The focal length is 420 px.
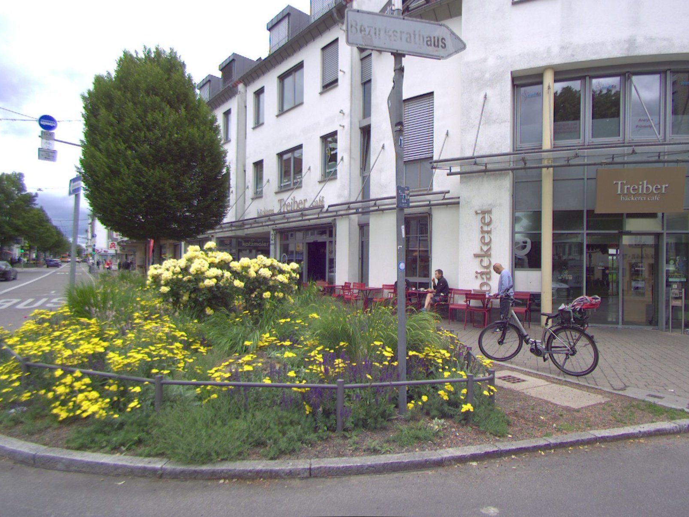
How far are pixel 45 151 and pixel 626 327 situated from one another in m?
20.4

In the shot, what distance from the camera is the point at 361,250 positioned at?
592 inches

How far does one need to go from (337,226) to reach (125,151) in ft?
23.0

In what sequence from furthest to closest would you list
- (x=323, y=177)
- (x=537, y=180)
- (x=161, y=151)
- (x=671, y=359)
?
(x=323, y=177)
(x=161, y=151)
(x=537, y=180)
(x=671, y=359)

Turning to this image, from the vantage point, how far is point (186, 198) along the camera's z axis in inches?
578

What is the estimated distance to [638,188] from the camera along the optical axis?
9.56 metres

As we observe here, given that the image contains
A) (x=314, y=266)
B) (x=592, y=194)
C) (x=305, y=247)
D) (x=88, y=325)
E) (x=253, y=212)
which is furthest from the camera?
(x=314, y=266)

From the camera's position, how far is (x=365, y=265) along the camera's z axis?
44.9ft

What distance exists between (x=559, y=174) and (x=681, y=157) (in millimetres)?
2522

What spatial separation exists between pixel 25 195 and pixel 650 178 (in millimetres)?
59330

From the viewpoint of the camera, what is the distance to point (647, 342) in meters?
8.17

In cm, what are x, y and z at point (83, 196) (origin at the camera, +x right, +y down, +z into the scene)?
(-852, -196, 1424)

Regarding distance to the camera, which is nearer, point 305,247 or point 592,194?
point 592,194

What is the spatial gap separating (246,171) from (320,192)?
6290 mm

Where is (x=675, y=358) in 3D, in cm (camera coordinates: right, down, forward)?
(557, 162, 692)

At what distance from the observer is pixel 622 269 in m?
11.9

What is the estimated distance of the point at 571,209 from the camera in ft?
34.5

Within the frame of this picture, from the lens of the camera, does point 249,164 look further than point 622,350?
Yes

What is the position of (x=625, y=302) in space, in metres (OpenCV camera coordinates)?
(8.07, 1.21, 11.86)

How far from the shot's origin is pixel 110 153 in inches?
529

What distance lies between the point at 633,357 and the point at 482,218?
4.91 meters

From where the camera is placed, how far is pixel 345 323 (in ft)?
16.4

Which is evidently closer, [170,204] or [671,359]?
[671,359]
